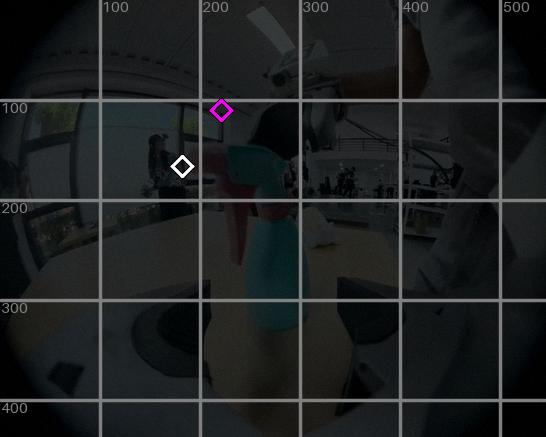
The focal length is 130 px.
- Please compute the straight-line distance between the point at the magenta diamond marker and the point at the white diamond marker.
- 1.47 m
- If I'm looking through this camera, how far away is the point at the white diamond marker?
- 1.92 m
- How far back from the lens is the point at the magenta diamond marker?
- 2.15 m
